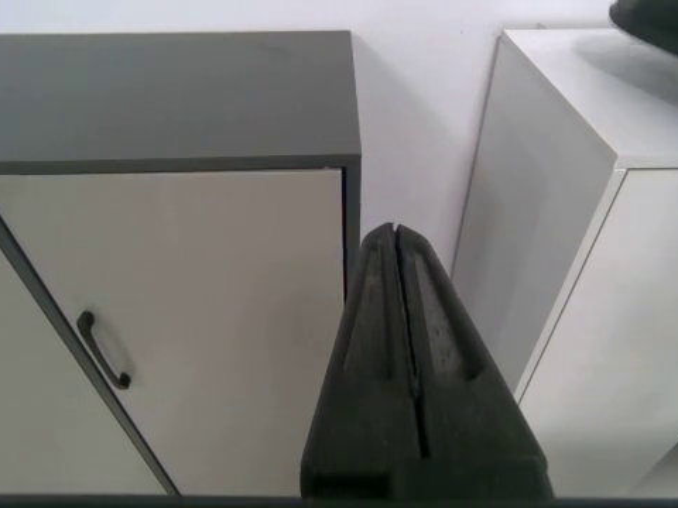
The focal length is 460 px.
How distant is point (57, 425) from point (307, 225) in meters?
0.43

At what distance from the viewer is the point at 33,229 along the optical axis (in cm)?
36.7

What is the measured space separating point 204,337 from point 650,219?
403 mm

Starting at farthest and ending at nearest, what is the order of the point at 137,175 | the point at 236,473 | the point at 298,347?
the point at 236,473, the point at 298,347, the point at 137,175

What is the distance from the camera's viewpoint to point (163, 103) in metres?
0.41

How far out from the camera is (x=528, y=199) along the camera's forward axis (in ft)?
1.49

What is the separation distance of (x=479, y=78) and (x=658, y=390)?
1.386 feet

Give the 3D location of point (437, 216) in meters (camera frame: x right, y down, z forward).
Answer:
(0.149, -0.056, 0.689)

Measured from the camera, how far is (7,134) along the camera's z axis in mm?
376

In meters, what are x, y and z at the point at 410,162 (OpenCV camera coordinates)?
(0.099, -0.125, 0.629)

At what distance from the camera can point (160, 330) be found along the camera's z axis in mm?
446

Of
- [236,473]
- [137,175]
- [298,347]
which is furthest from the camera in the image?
[236,473]

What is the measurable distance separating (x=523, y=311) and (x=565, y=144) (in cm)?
17.8

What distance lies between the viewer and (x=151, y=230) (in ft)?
1.20

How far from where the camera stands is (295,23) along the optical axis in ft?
1.71

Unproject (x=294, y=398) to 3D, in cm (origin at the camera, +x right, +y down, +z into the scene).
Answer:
(-5.0, 16.4, 52.0)

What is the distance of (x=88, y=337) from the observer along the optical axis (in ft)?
1.43

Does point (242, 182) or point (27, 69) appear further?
point (27, 69)

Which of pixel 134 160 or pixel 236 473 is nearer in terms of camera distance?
pixel 134 160

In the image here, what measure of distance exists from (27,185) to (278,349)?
0.25m

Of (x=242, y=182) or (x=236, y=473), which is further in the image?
(x=236, y=473)

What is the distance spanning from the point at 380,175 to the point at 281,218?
1.032 feet

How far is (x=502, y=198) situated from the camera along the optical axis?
0.53 meters
